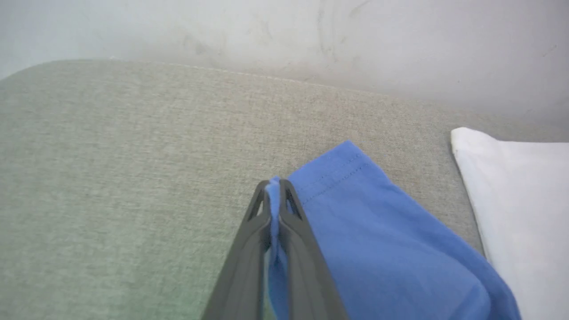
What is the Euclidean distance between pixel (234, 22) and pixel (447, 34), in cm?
Approx. 24.2 cm
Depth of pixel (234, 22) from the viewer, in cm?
Approx. 25.0 cm
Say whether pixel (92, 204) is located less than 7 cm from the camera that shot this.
Nope
